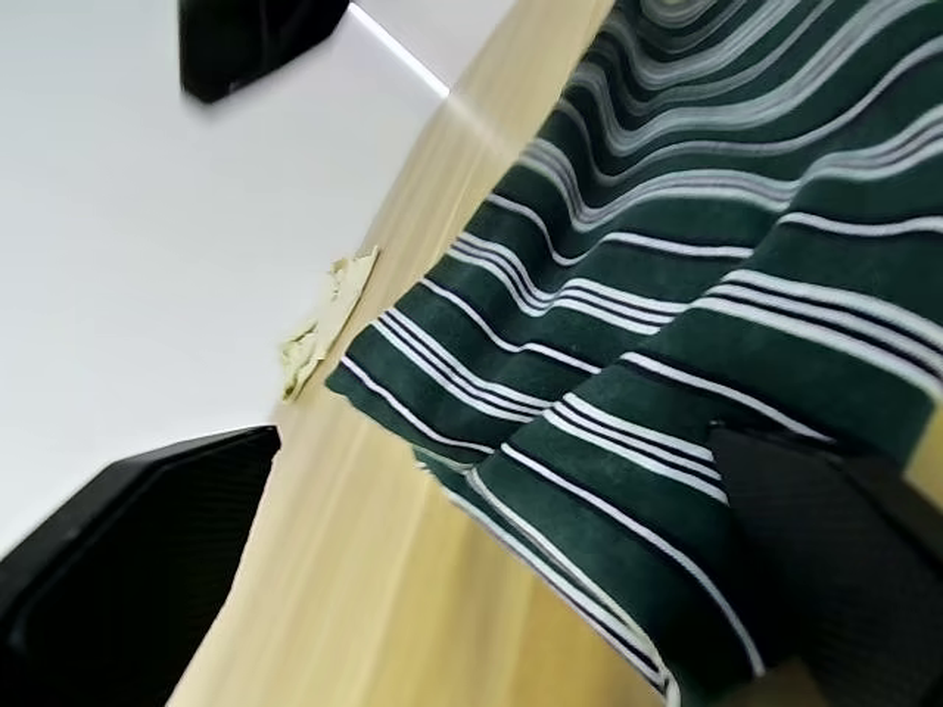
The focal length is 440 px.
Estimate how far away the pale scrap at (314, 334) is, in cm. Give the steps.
True size ~ 21.7 cm
Opposite edges: (283, 387), (364, 253)
Size in pixels = sqrt((364 - 283)**2 + (387 - 253)**2) = 157 px
Depth = focal length * true size / size in pixels = 440 * 21.7 / 157 = 60.8 cm
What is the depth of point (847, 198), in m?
0.099
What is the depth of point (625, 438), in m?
0.106
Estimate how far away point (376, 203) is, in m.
0.745
